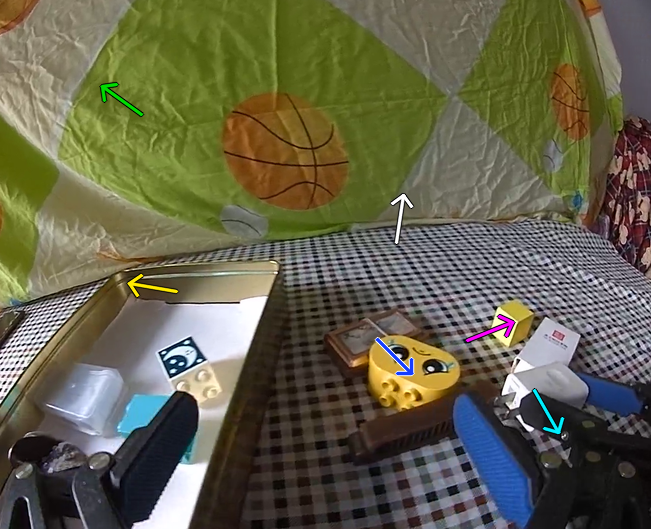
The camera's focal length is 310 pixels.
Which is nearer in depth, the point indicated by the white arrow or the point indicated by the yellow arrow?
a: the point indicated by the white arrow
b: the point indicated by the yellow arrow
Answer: b
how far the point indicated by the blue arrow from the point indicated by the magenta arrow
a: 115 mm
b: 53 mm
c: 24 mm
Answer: a
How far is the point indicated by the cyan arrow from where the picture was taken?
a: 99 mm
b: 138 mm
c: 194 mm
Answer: a
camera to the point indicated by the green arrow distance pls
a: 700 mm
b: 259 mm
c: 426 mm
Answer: b
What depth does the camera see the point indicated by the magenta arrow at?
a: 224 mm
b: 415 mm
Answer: a
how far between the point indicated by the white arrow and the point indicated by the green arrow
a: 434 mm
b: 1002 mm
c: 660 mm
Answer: a
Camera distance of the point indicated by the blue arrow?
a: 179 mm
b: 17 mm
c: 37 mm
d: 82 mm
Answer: a
